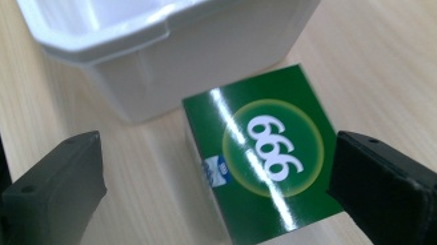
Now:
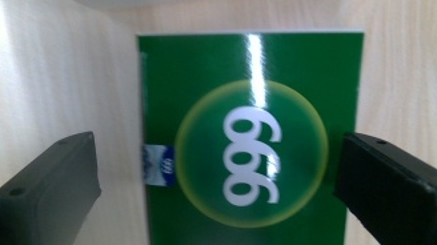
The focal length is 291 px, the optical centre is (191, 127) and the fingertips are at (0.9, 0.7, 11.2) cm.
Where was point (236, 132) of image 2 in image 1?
[257, 133]
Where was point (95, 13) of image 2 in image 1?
[135, 130]
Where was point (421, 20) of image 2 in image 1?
[339, 71]
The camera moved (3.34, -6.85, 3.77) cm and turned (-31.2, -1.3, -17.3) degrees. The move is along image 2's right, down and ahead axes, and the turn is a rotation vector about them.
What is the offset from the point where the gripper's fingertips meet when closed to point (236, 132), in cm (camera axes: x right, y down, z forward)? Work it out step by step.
Match in image 1: (257, 133)
Lens distortion: small
Corrected for the turn = (257, 133) rotated by (31.2, 1.3, 17.3) degrees = (294, -13)
Disparity in y = -13 − 132 = -145 px
Pixels from centre = -13 − 127 = -140 px
Depth = (focal length × move down − pixels from centre × move ahead) ÷ disparity = (291 × (-6.85) − (-140) × 3.77) ÷ (-145) = (-1993.35 − (-527.8)) ÷ (-145) = -1465.55 ÷ (-145) = 10.1 cm
Right of the camera = (x − centre x) × depth ÷ focal length = (236 − 191) × 10.1 ÷ 291 = 1.6 cm
Down from the camera = (y − centre y) × depth ÷ focal length = (132 − 127) × 10.1 ÷ 291 = 0.2 cm
Offset = (right, down, depth) − fingertips = (1.6, 0.2, 10.1) − (0.9, 0.7, 11.2) = (0.7, -0.5, -1.1) cm
Would closing now pinch that exact spot? yes
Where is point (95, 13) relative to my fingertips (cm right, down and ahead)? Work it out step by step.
Match in image 1: (135, 130)
Lens distortion: small
Corrected for the turn = (135, 130) rotated by (31.2, 1.3, 17.3) degrees = (162, -63)
Disparity in y = -63 − 13 = -76 px
Pixels from centre = -63 − 127 = -190 px
Depth = (focal length × move down − pixels from centre × move ahead) ÷ disparity = (291 × (-6.85) − (-190) × 3.77) ÷ (-76) = (-1993.35 − (-716.3)) ÷ (-76) = -1277.05 ÷ (-76) = 16.8 cm
Right of the camera = (x − centre x) × depth ÷ focal length = (95 − 191) × 16.8 ÷ 291 = -5.5 cm
Down from the camera = (y − centre y) × depth ÷ focal length = (13 − 127) × 16.8 ÷ 291 = -6.6 cm
Offset = (right, down, depth) − fingertips = (-5.5, -6.6, 16.8) − (0.9, 0.7, 11.2) = (-6.4, -7.3, 5.6) cm
Would closing now pinch that exact spot? no
